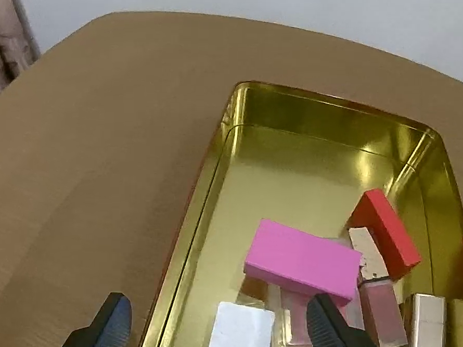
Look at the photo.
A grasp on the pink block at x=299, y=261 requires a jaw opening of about 1.2 inches.
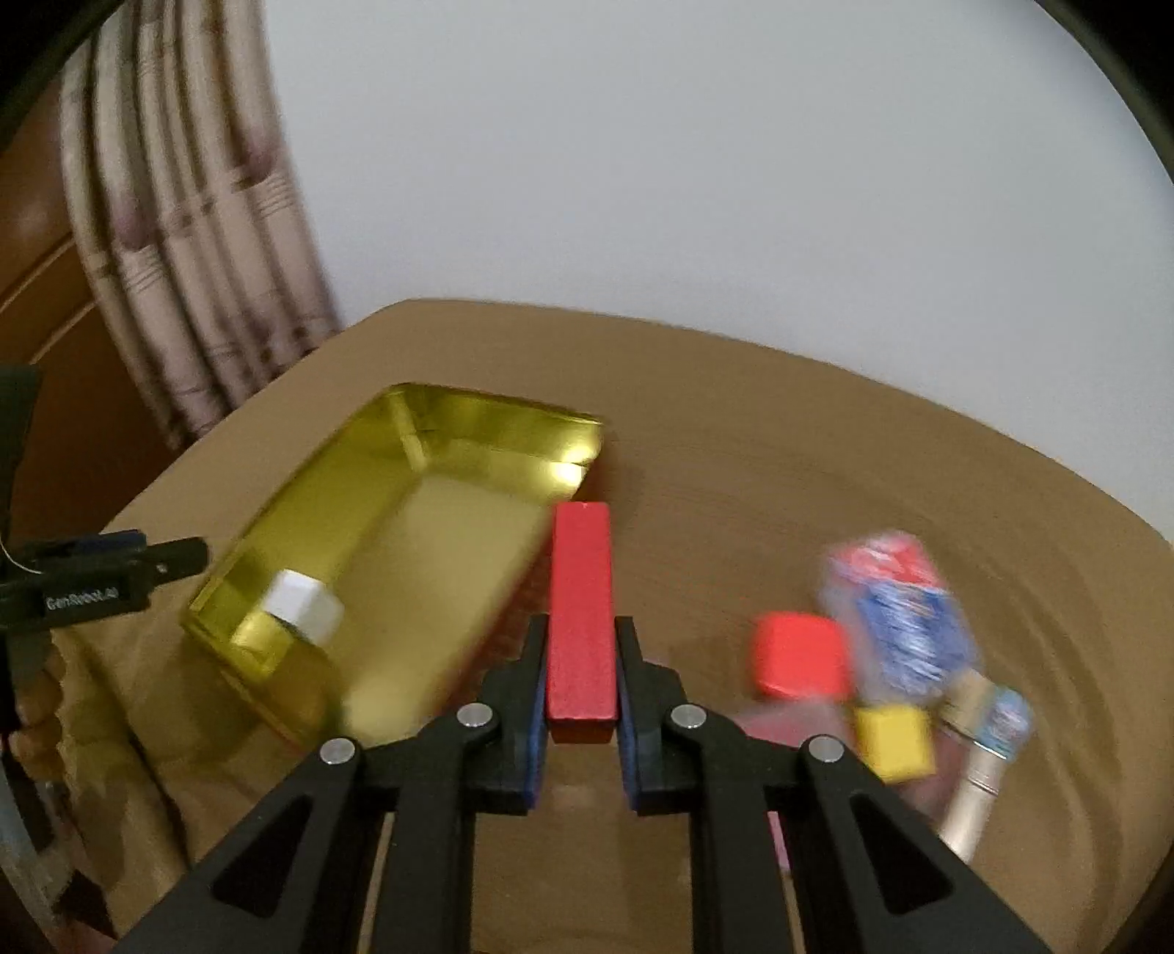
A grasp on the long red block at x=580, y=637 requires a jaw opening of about 0.6 inches.
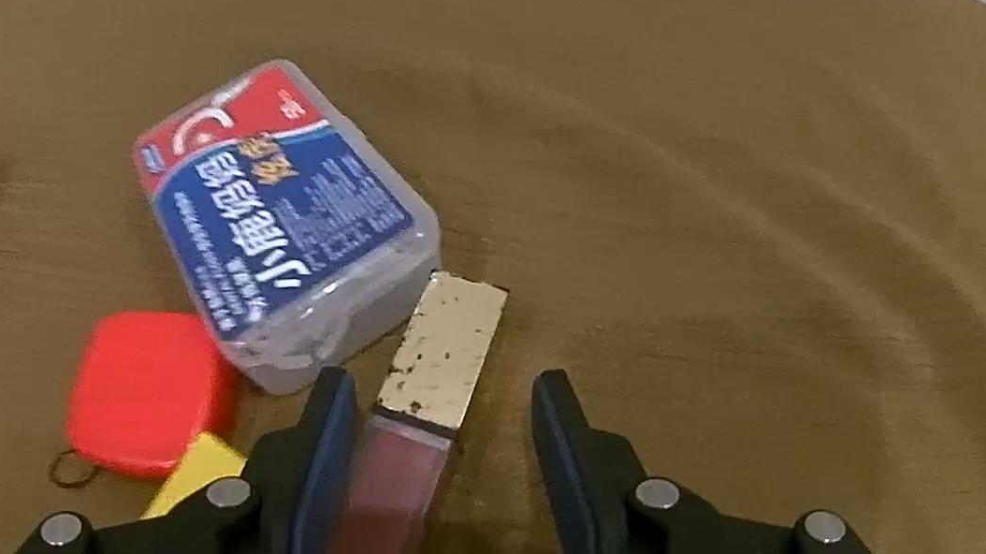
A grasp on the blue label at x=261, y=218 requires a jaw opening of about 2.0 inches.
